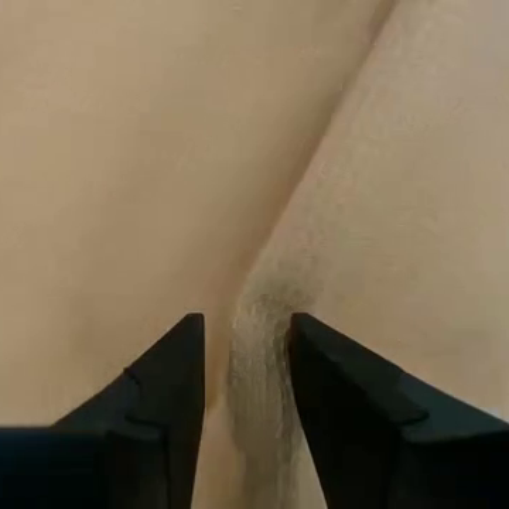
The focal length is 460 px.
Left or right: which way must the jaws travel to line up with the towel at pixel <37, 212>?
left
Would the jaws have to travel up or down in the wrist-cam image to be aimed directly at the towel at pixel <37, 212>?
up
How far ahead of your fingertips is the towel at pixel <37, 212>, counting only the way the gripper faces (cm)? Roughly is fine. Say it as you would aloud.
four centimetres
